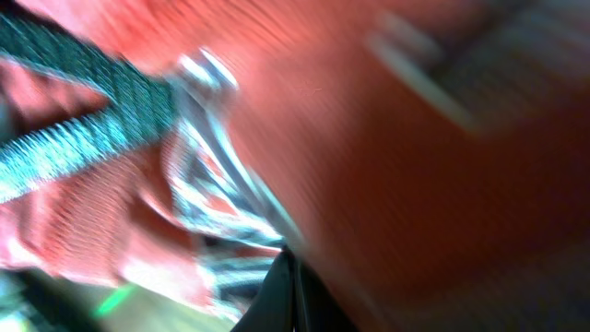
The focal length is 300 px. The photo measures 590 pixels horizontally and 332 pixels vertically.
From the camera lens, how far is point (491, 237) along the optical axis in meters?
0.073

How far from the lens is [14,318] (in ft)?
1.186

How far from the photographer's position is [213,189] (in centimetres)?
11.5

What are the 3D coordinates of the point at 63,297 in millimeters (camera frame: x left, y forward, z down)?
(274, 354, 159)

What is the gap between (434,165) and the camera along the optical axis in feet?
0.247

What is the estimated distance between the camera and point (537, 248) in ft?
0.229

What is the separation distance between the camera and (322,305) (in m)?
0.061

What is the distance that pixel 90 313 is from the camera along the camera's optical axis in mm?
317

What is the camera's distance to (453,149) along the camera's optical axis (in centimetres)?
7.3

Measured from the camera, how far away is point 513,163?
0.068 meters

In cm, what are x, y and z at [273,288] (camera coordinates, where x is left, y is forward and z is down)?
(0.4, 6.9, 2.9)

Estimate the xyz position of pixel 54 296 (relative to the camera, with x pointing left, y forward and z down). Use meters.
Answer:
(0.292, 0.364, 0.162)

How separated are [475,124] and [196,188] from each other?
3.79 inches
